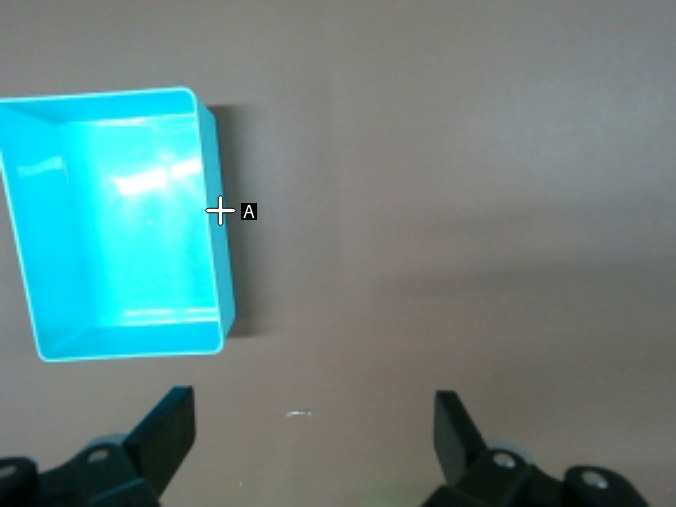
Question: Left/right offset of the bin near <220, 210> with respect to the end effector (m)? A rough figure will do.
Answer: 0.16 m to the left.

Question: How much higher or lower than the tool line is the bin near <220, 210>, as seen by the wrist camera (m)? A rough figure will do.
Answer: 0.09 m up.

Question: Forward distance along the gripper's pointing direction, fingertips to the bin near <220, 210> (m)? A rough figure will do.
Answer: 0.40 m.

